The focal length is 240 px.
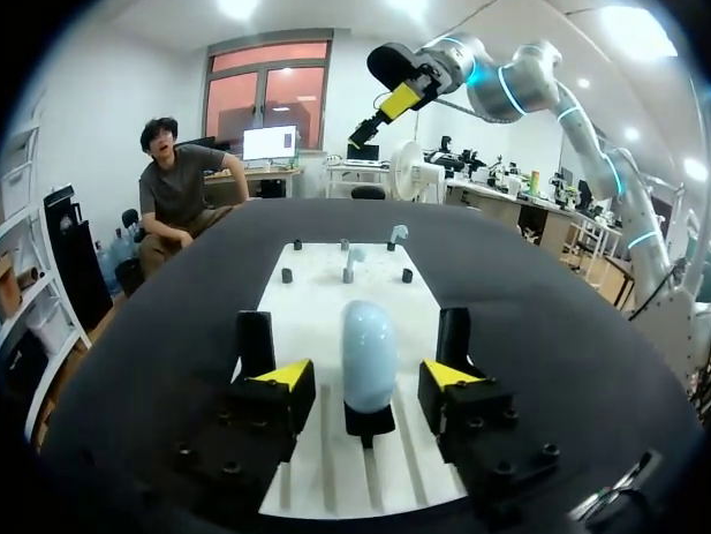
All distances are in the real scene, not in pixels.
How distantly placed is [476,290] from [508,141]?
10.446 feet

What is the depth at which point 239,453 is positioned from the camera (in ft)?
0.145

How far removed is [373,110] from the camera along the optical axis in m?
2.282

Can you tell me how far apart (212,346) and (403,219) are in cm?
42.1

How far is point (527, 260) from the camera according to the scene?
336 millimetres

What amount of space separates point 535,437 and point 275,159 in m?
2.454

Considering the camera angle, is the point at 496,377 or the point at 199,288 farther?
the point at 199,288

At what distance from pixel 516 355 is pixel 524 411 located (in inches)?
2.15

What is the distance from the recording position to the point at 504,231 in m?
0.487

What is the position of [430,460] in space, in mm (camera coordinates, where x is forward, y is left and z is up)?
(83, -34, -91)

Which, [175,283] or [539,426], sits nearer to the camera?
[539,426]

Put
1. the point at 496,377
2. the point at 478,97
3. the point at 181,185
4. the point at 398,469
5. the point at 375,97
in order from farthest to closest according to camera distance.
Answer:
the point at 375,97, the point at 181,185, the point at 478,97, the point at 496,377, the point at 398,469

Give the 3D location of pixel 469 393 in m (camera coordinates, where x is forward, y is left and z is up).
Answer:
(0.069, -0.039, -0.044)

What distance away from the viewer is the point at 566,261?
6.926 feet

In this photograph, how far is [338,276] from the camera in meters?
0.247

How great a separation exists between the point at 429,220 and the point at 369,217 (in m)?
0.127

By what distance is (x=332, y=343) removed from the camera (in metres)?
0.159

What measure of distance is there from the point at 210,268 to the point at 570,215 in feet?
7.652

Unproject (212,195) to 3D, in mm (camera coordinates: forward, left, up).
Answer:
(1990, 1392, 694)

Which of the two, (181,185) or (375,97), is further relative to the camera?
(375,97)

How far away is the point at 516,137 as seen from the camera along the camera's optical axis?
2.284 meters

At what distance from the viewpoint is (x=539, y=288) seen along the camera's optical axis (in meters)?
0.251

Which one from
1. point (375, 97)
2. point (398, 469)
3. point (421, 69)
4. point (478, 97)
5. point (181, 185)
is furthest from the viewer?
point (375, 97)
